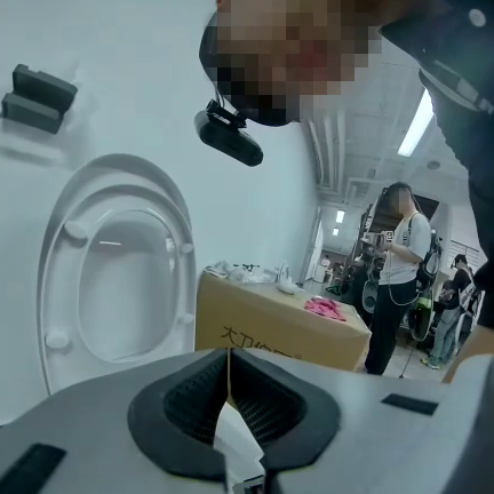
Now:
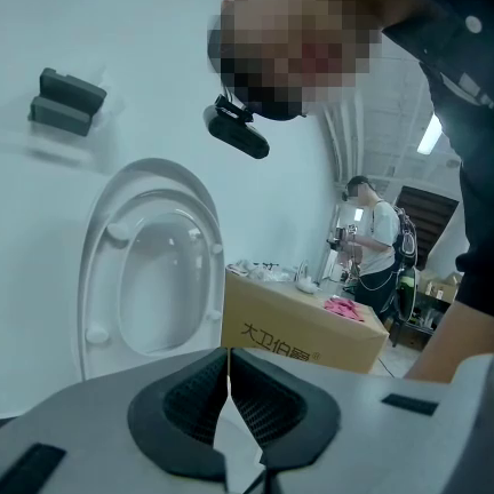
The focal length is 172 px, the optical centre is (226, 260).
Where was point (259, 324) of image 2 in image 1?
[238, 326]
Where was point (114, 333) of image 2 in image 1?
[75, 338]
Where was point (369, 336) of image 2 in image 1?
[352, 336]
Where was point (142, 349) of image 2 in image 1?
[108, 355]
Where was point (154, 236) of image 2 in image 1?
[118, 234]
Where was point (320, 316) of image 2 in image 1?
[302, 317]
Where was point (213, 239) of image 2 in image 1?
[182, 238]
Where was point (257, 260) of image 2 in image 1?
[237, 261]
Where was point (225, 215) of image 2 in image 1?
[202, 215]
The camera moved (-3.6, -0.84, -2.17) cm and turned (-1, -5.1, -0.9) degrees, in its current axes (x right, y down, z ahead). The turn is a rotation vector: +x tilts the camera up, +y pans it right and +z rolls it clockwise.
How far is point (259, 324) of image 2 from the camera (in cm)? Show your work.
Same point in image 1: (238, 326)
Lens distortion: small
Without the rotation = (238, 326) rotated by (1, 5.1, 0.9) degrees = (252, 324)
Shift in x = 252 - 259 = -7 px, too small to triangulate
Estimated depth ≈ 81.6 cm
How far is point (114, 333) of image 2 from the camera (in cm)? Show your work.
Same point in image 1: (75, 338)
Lens distortion: too large to triangulate
Estimated depth ≈ 28.3 cm
